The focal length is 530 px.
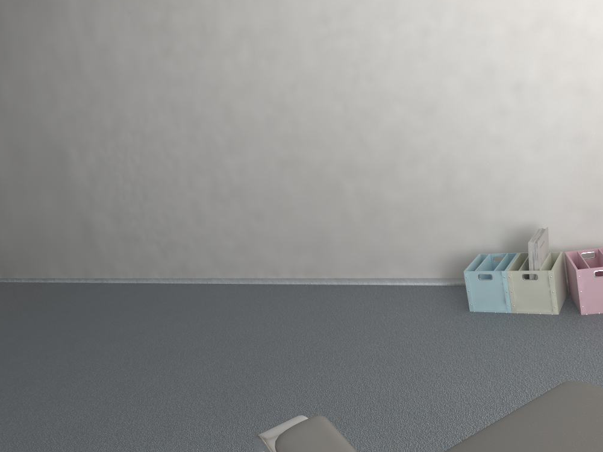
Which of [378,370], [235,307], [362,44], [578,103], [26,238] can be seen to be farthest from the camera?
[26,238]

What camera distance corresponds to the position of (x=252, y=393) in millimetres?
2111

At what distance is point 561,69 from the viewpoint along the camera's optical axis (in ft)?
7.39

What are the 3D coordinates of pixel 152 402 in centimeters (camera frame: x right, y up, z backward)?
(-62, -73, -222)

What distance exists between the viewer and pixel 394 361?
2121mm

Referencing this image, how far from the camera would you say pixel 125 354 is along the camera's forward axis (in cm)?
283

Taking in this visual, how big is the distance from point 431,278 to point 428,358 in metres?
0.84

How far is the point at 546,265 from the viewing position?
230cm

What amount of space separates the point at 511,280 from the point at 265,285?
1664 mm

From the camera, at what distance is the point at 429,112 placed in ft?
8.59

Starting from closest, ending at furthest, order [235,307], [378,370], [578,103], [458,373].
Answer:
[458,373] → [378,370] → [578,103] → [235,307]

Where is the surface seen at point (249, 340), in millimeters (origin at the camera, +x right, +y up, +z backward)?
(-257, -566, -2651)

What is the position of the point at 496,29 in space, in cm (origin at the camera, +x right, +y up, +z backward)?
(86, 86, -235)

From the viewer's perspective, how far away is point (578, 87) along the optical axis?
2.24m

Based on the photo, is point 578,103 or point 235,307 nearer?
point 578,103

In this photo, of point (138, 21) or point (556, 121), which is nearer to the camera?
point (556, 121)

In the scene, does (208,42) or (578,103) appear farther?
(208,42)

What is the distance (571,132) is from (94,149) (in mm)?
3372

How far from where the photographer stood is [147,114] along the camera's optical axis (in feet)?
12.3

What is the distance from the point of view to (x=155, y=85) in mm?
3612

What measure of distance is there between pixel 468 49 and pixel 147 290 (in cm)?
281

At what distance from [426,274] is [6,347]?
2.65 metres

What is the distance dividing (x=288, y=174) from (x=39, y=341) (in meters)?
1.89
